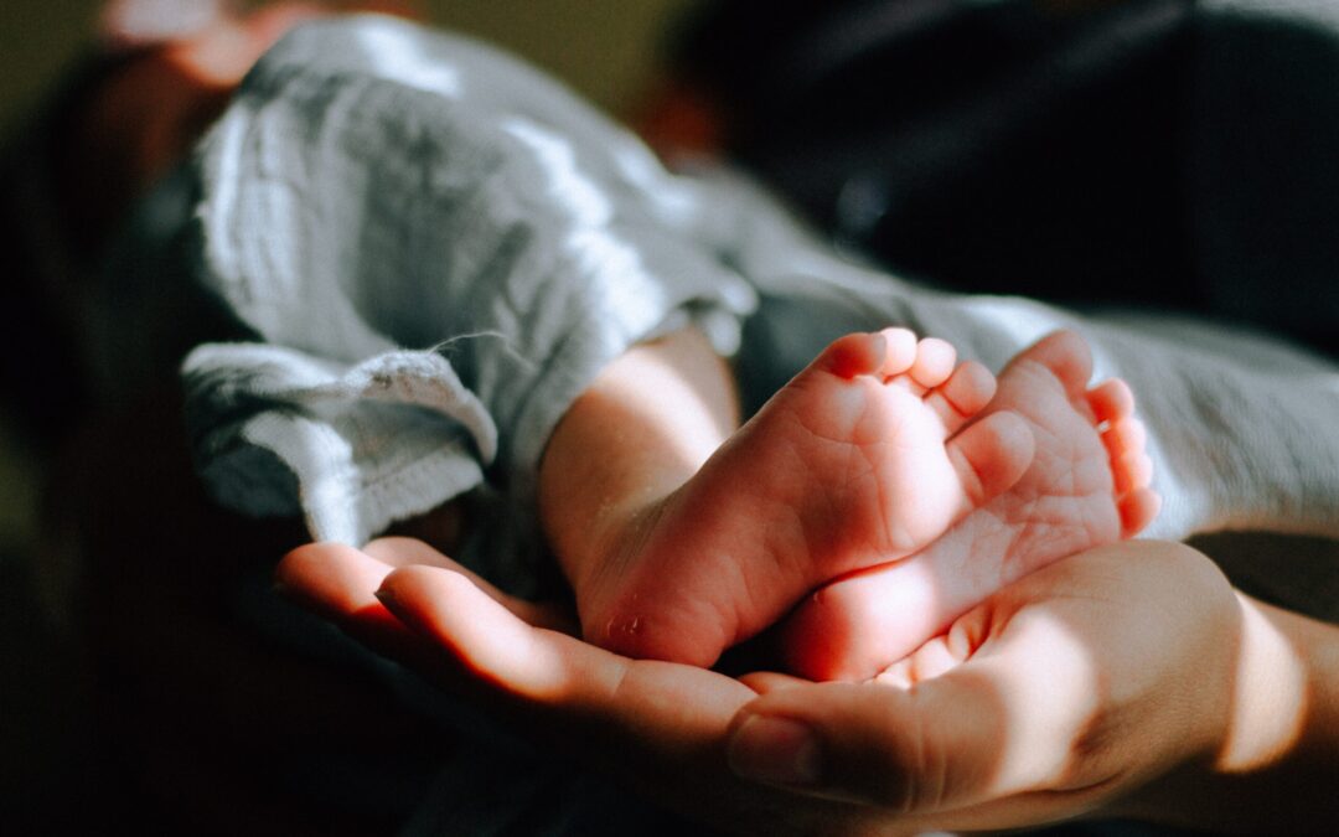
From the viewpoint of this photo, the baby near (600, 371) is 22.6 centimetres away.
